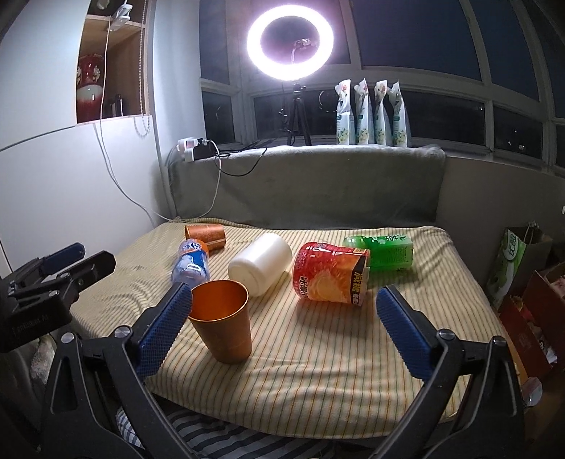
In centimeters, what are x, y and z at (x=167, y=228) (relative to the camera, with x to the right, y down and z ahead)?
(-36.5, -0.2, 64.7)

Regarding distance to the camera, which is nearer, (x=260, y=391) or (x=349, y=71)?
(x=260, y=391)

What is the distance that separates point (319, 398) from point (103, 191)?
2.294 feet

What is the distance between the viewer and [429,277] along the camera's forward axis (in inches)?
12.57

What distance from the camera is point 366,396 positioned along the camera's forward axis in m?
0.166

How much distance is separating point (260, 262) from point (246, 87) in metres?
1.283

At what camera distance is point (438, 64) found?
0.805 metres

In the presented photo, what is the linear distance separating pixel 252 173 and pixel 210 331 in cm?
48.3

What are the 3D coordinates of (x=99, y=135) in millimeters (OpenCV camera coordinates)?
(-533, -267, 443)

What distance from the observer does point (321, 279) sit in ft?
0.920

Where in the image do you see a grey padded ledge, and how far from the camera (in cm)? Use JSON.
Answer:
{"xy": [318, 181], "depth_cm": 56.8}

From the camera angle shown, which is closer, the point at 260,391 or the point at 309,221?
the point at 260,391

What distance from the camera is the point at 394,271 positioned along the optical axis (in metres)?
0.357

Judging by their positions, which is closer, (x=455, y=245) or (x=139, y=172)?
(x=455, y=245)

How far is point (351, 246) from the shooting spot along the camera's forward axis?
0.344 metres

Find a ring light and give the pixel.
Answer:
(290, 40)

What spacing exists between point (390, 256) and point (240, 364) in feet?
0.908

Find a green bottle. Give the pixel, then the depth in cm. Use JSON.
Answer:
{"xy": [383, 252], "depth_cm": 33.7}

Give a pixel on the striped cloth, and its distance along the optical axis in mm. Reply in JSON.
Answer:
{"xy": [318, 356], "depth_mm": 230}

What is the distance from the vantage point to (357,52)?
3.049ft

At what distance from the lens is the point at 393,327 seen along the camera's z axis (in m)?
0.084

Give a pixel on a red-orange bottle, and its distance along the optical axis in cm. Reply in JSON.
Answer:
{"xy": [330, 278], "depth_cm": 27.6}
